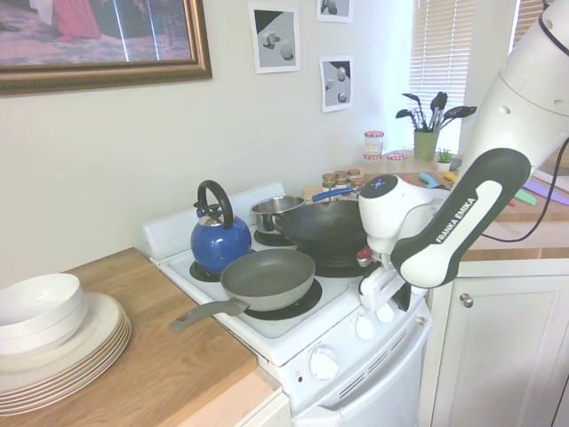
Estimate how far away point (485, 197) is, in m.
0.429
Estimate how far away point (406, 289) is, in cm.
75.9
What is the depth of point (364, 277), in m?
0.667
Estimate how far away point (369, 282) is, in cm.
67.4
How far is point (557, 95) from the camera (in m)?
0.363
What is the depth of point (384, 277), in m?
0.681
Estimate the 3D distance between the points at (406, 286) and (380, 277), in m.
0.115
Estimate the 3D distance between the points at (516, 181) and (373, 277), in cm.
33.1
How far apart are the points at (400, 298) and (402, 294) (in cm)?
0.9
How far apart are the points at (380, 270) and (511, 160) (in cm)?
34.3
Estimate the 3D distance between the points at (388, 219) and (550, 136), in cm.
26.0
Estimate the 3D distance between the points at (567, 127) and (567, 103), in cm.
3.5
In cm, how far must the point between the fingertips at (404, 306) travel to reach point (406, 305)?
2.0
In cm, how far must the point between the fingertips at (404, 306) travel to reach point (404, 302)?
3.5
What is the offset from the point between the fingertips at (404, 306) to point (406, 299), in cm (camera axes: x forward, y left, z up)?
-2.7, 0.3, 2.3
